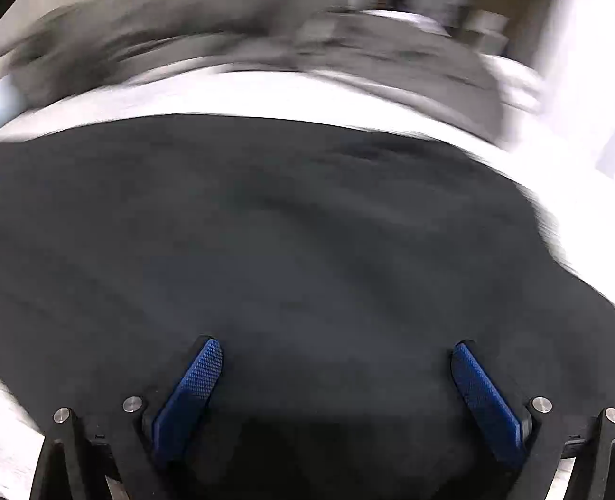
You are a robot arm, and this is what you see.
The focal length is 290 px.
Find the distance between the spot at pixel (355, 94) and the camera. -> about 16.7 inches
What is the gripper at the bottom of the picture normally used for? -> It is normally used for grasping and holding objects.
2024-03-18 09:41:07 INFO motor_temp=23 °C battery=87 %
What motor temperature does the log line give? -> The log line gives a motor temperature of 23 °C.
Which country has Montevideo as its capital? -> Montevideo is the capital of Uruguay.
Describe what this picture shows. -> A robot gripper with blue pads is close to a large piece of dark fabric lying on a white surface, with more dark fabric behind it.
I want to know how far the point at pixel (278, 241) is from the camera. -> about 5.8 inches
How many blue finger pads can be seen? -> Two blue finger pads can be seen.
